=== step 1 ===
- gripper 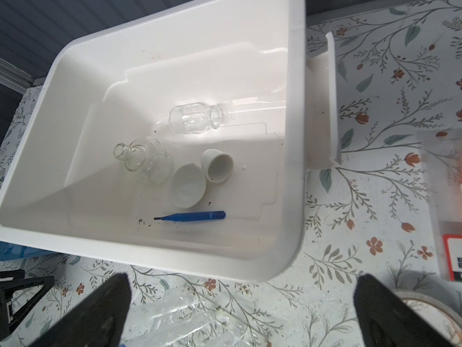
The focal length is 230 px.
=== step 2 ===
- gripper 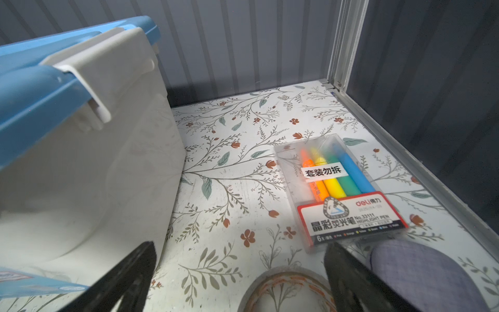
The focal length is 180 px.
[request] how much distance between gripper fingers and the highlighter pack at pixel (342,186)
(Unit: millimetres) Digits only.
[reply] 159
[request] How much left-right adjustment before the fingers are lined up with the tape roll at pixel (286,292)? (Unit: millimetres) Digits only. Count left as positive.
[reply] -43
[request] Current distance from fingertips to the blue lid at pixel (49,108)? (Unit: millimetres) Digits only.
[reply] 108
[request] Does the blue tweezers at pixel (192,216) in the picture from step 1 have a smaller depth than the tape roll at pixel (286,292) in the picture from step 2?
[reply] no
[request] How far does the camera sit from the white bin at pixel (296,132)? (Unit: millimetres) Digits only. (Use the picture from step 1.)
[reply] 151
